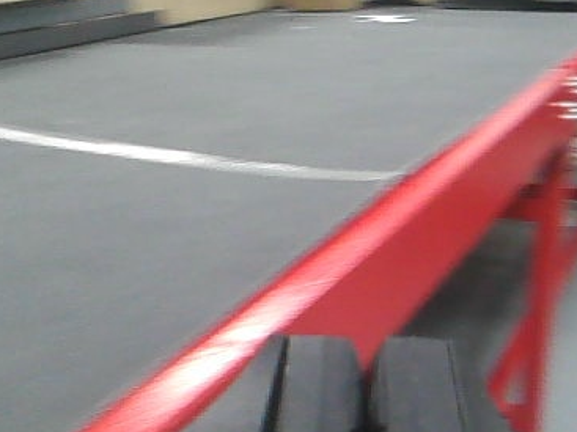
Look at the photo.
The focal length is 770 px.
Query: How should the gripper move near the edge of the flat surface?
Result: Move slowly and keep clear of the rigid rail so the fingers don't hit it.
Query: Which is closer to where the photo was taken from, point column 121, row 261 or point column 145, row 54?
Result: point column 121, row 261
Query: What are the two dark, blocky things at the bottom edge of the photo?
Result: Probably the gripper's fingers
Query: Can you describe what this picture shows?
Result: A blurry close view of a flat grey surface with a thin white line across it, a bright red frame along its side, and dark gripper fingers at the bottom.
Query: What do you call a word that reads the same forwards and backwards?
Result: A palindrome
